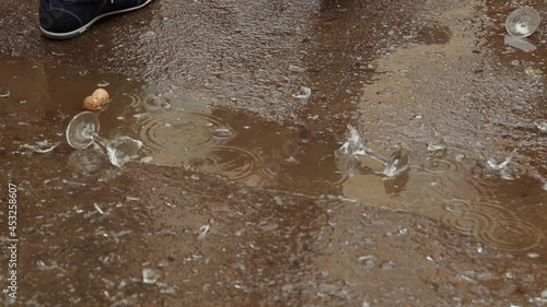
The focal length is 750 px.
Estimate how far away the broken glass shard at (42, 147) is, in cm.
275.2
